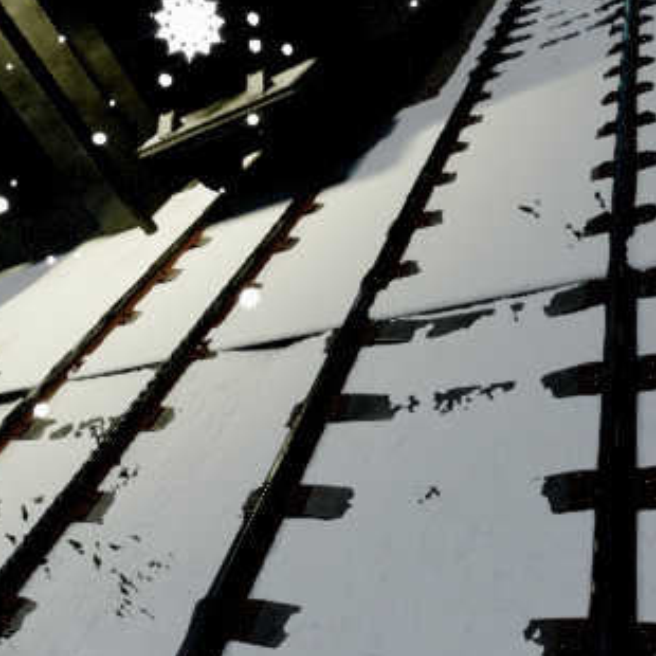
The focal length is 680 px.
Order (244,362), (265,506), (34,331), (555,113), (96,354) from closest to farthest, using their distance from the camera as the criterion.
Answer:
(265,506), (244,362), (555,113), (96,354), (34,331)

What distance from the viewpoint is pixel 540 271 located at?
16.0 ft

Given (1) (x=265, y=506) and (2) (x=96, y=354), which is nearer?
(1) (x=265, y=506)

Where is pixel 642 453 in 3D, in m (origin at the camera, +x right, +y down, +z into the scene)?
(1.57, 0.60, 3.44)

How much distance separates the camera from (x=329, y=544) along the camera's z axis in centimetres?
411

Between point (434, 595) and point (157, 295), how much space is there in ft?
20.2

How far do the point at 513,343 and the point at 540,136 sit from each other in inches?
126

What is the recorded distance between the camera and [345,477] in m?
4.45

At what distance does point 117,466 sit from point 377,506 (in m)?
2.75

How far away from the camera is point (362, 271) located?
21.0 feet

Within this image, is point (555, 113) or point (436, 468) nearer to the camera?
point (436, 468)

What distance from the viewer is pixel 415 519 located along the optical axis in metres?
3.92

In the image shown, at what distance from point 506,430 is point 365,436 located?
1019mm

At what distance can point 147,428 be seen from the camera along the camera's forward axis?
617cm

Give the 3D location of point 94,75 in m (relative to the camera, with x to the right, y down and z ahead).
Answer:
(-4.24, -4.66, 11.96)

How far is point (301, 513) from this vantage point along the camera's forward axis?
435 cm

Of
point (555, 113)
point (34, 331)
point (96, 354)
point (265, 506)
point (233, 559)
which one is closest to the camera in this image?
point (233, 559)

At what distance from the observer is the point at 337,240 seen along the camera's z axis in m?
7.30

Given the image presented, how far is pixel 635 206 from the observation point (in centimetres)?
495

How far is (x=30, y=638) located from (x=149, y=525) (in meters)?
0.95

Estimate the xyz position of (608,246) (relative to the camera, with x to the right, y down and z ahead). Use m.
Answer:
(2.00, -0.60, 4.69)

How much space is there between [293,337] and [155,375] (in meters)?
1.37

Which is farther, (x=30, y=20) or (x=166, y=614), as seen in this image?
(x=30, y=20)
